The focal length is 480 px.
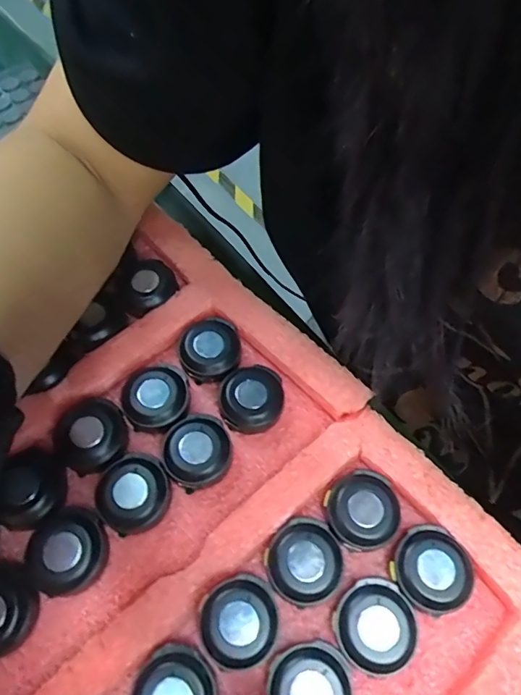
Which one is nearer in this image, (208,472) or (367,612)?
(367,612)

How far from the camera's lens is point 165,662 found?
16.7 cm

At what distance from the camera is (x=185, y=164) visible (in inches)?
8.57

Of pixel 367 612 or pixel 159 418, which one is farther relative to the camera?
pixel 159 418

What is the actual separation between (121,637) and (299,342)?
135mm

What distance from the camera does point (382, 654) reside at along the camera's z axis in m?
0.17

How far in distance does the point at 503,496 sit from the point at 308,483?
0.445 ft

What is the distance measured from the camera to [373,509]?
190mm

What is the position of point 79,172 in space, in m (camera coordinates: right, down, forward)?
(-0.078, -0.075, 0.206)

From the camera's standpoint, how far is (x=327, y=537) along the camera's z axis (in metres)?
0.19

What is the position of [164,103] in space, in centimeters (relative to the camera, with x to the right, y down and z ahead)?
(-3.8, -9.8, 19.3)

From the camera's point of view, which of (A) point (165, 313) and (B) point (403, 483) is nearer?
(B) point (403, 483)

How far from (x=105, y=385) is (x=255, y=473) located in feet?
0.26

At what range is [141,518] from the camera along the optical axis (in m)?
0.19

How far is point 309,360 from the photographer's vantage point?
0.22 metres

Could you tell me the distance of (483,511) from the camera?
0.19 meters

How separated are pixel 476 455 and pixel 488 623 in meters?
0.10

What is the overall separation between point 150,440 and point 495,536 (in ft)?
0.48

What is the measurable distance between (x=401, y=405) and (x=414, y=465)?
0.06 meters

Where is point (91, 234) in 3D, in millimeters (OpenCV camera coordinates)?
(-75, -50, 214)

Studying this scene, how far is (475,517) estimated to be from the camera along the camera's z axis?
19.2cm
